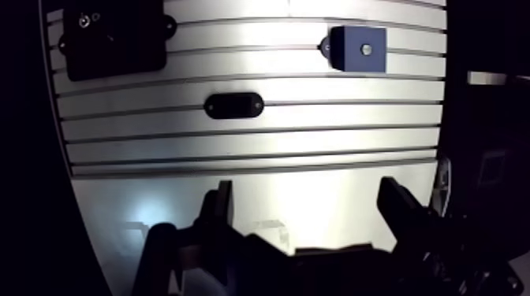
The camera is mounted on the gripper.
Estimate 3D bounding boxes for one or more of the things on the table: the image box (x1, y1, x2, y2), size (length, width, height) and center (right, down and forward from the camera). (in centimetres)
blue box: [330, 26, 386, 72], [8.7, 7.2, 7.6], [15.2, -16.7, 47.8] cm
black oval plastic part: [203, 93, 264, 120], [10.5, 4.2, 2.2], [-5.4, -7.3, 52.2] cm

